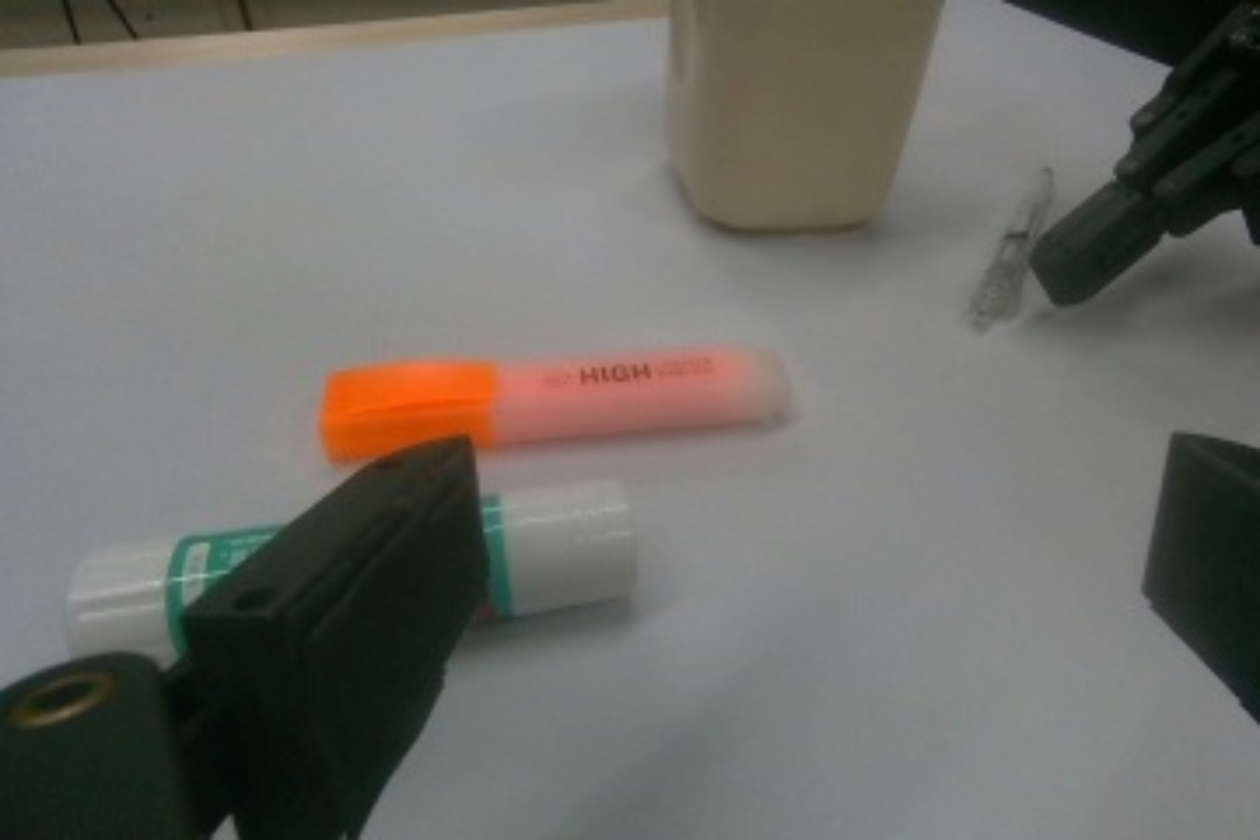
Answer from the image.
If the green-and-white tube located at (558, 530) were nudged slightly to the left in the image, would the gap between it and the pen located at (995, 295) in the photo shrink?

No

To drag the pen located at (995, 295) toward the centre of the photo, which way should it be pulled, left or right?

Left

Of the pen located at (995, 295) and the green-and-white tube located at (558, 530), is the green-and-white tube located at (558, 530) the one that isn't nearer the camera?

No

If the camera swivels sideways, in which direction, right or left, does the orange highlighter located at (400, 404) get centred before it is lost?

Left

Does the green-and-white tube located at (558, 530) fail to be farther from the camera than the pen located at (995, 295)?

Yes

